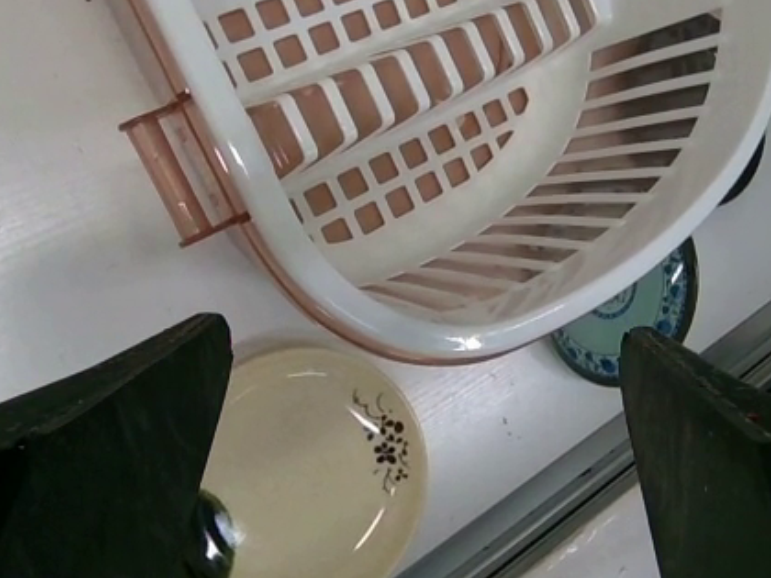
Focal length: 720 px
Side of the teal plate at <659, 303> the gripper is on (as seen in the image): left
Carrying the tan plate at <312, 487> to the dish rack at <459, 50> means a horizontal move to the right in the frame.
The vertical direction in the picture that takes the tan plate at <312, 487> to the teal plate at <659, 303> is up.
